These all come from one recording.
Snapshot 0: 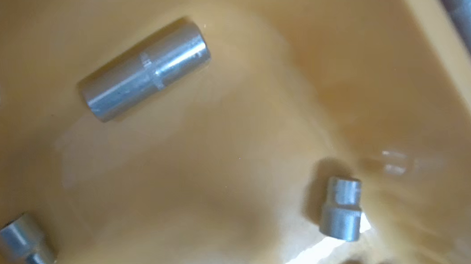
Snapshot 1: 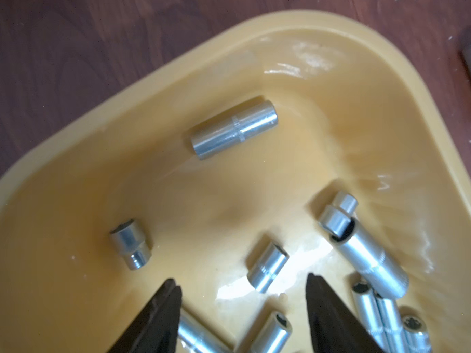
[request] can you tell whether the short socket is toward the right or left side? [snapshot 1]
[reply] Left.
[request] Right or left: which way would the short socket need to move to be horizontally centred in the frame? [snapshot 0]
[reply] Left.
